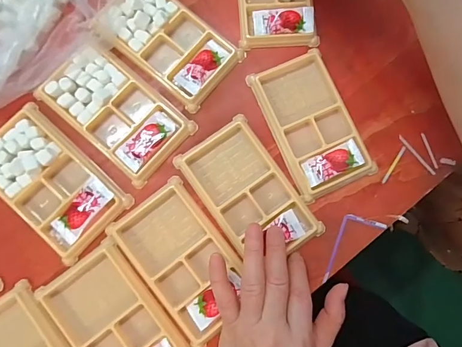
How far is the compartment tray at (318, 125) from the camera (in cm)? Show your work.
Endpoints: (283, 63), (342, 186)
Physical span: about 13.4 cm
Apparent span = sqrt((342 - 283)^2 + (186 - 63)^2) = 136 px
Focal length: about 370 px
Depth = focal length * physical span / apparent span = 370 * 13.4 / 136 = 36.5 cm
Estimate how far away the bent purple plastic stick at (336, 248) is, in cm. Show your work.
Endpoints: (321, 283), (388, 226)
Physical span: about 8.5 cm
Apparent span = sqrt((388 - 321)^2 + (283 - 226)^2) = 88 px
Depth = focal length * physical span / apparent span = 370 * 8.5 / 88 = 35.7 cm
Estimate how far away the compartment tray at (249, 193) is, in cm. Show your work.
Endpoints: (210, 136), (294, 250)
Physical span: about 13.5 cm
Apparent span = sqrt((294 - 210)^2 + (250 - 136)^2) = 142 px
Depth = focal length * physical span / apparent span = 370 * 13.5 / 142 = 35.2 cm
